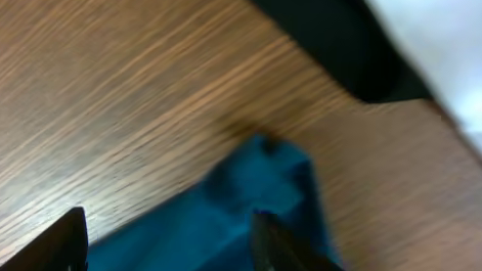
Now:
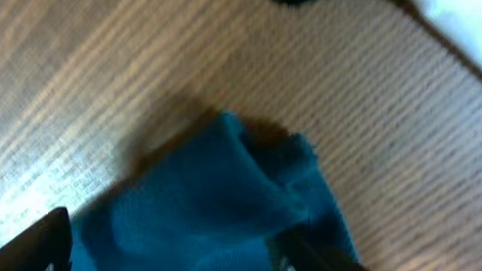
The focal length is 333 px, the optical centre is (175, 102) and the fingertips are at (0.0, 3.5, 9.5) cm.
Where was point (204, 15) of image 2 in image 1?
[293, 94]
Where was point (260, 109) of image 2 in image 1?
[324, 170]
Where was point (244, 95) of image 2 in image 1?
[313, 157]
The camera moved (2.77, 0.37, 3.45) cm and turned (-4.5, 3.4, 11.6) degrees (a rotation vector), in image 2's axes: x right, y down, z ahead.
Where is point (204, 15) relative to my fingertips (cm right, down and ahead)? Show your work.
In image 1: (293, 94)
Lens distortion: small
Without the rotation = (293, 94) rotated by (4.5, -3.4, -11.6) degrees = (266, 47)
Parallax in x = 266 − 204 = 62 px
Pixels from centre = 266 − 175 = 91 px
Depth = (focal length × move right − pixels from centre × move ahead) ÷ parallax = (333 × 2.77 − 91 × 3.45) ÷ 62 = (922.41 − 313.95) ÷ 62 = 608.46 ÷ 62 = 9.8 cm
Right of the camera = (x − centre x) × depth ÷ focal length = (204 − 175) × 9.8 ÷ 333 = 0.9 cm
Down from the camera = (y − centre y) × depth ÷ focal length = (15 − 102) × 9.8 ÷ 333 = -2.6 cm
From the fingertips = (right, down, depth) − fingertips = (0.9, -2.6, 9.8) − (0.0, 3.5, 9.5) = (0.9, -6.1, 0.3) cm
Is that point where the fingertips would close? no
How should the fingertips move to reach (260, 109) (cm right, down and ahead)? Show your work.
In image 1: (324, 170)
Lens distortion: small
Without the rotation = (324, 170) rotated by (4.5, -3.4, -11.6) degrees = (307, 114)
Parallax in x = 307 − 260 = 47 px
Pixels from centre = 307 − 175 = 132 px
Depth = (focal length × move right − pixels from centre × move ahead) ÷ parallax = (333 × 2.77 − 132 × 3.45) ÷ 47 = (922.41 − 455.4) ÷ 47 = 467.01 ÷ 47 = 9.9 cm
Right of the camera = (x − centre x) × depth ÷ focal length = (260 − 175) × 9.9 ÷ 333 = 2.5 cm
Down from the camera = (y − centre y) × depth ÷ focal length = (109 − 102) × 9.9 ÷ 333 = 0.2 cm
From the fingertips = (right, down, depth) − fingertips = (2.5, 0.2, 9.9) − (0.0, 3.5, 9.5) = (2.5, -3.3, 0.4) cm
Is that point where the fingertips would close? no
